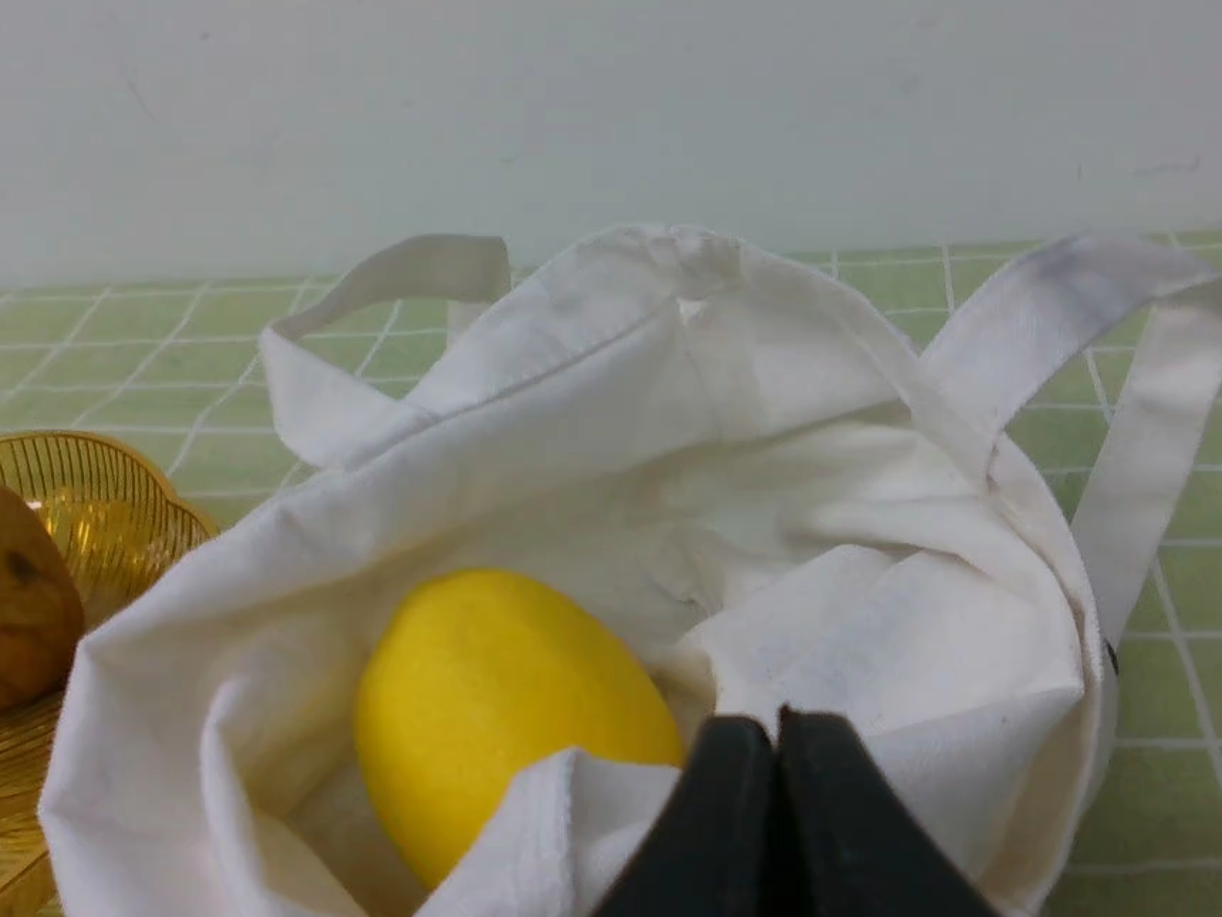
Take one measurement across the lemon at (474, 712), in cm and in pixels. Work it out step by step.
Real span ≈ 6.3 cm
Endpoints: (362, 769), (620, 640)
Apparent span = sqrt((620 - 362)^2 + (769 - 640)^2) = 288 px
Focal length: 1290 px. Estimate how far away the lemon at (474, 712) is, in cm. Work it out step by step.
Depth = focal length * real span / apparent span = 1290 * 6.3 / 288 = 28.2 cm
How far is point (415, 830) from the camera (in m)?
0.265
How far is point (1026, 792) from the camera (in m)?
0.265
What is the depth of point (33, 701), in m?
0.364
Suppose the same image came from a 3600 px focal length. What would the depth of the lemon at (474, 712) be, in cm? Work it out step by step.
Depth = focal length * real span / apparent span = 3600 * 6.3 / 288 = 78.8 cm
